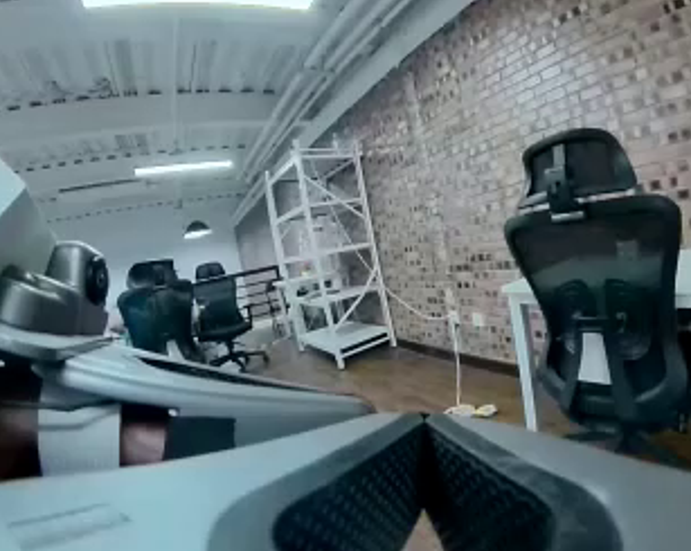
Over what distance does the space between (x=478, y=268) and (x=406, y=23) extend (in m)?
1.880

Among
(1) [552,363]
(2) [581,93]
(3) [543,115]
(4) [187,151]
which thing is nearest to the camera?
(1) [552,363]

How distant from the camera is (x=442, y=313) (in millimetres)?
2498

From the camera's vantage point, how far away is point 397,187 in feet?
8.703

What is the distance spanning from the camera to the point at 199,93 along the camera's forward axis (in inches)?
133.15

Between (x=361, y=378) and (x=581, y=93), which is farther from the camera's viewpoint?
(x=361, y=378)

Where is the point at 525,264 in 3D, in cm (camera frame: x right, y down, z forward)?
(56.3, -3.0, 96.7)

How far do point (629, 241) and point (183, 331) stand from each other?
2.477m

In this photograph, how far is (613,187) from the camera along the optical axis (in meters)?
0.613

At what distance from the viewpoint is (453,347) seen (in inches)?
97.11

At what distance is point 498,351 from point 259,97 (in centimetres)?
363.0

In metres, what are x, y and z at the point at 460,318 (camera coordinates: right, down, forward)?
(0.808, 0.317, 2.325)

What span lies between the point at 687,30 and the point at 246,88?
3903 mm

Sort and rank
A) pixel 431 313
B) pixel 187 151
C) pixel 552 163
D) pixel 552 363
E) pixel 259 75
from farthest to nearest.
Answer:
pixel 187 151, pixel 259 75, pixel 431 313, pixel 552 363, pixel 552 163

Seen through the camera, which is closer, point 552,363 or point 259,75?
point 552,363

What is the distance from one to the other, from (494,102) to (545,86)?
0.348m

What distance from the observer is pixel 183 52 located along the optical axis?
8.543ft

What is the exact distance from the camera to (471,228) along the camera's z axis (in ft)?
6.654

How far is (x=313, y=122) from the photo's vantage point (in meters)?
3.786

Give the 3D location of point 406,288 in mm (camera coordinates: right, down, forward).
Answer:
(510, 119, 2860)

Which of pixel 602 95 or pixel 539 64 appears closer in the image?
pixel 602 95

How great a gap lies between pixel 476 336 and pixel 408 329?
83.2 cm

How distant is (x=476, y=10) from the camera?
1.561 metres
